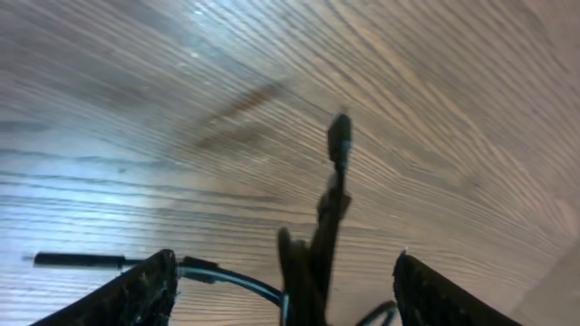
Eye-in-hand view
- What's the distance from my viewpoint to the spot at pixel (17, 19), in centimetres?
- approximately 15.4 cm
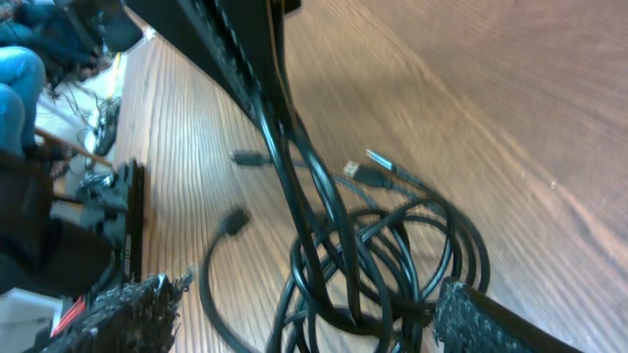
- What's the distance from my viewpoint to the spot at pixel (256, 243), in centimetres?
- approximately 29.5 cm
